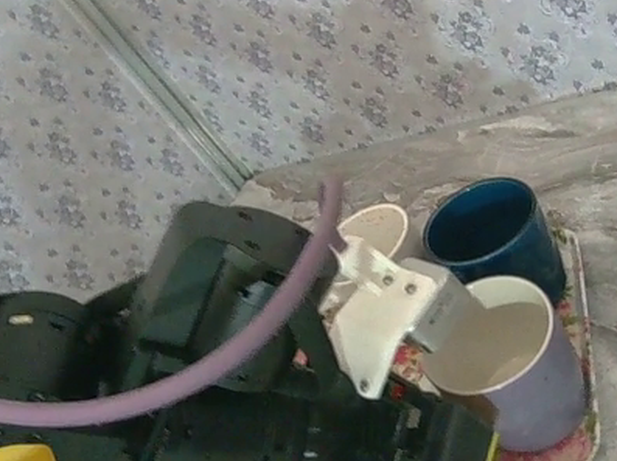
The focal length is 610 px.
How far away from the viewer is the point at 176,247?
0.23 meters

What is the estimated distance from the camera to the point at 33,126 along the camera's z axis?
0.82 metres

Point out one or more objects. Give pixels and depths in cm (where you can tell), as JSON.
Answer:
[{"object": "lilac mug", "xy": [526, 360]}, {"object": "floral tray", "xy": [568, 454], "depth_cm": 36.5}]

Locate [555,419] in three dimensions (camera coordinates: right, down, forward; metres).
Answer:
(0.149, 0.114, 0.353)

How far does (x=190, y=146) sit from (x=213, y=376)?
81.5 centimetres

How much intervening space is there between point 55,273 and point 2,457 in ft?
2.59

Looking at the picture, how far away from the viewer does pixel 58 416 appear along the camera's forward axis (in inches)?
8.19

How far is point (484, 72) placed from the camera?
68.9 cm

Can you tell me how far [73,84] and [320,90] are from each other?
1.132ft

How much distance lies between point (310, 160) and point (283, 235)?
66.2 centimetres

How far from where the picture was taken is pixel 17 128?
2.656 ft

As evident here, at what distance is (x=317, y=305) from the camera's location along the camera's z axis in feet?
0.82

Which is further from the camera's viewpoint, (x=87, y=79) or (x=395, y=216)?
(x=87, y=79)

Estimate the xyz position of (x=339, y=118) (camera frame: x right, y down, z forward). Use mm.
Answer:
(44, -156, 849)

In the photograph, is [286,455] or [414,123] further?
[414,123]

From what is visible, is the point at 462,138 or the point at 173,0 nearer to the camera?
the point at 462,138

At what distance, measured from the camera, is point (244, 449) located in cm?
26.6

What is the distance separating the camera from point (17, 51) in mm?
821
